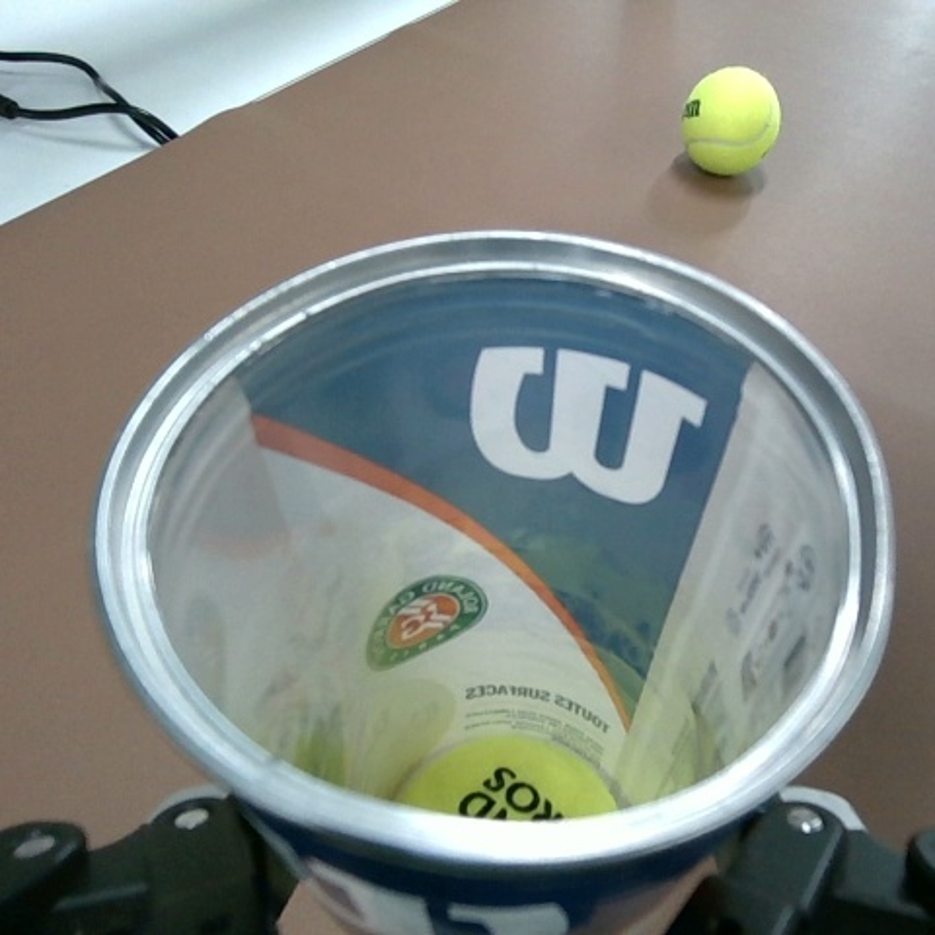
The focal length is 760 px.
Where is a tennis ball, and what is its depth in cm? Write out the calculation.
Location: (731, 115)
Edges: (731, 67), (731, 174)
Apparent size = 174 - 67 = 107 px
Physical size ~ 6.6 cm
Depth = focal length * physical size / apparent size = 760 * 6.6 / 107 = 46.9 cm
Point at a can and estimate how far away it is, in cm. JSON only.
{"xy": [497, 487], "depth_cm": 16.7}
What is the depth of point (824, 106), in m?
0.61
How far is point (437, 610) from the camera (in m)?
0.18
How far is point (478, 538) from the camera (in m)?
0.17
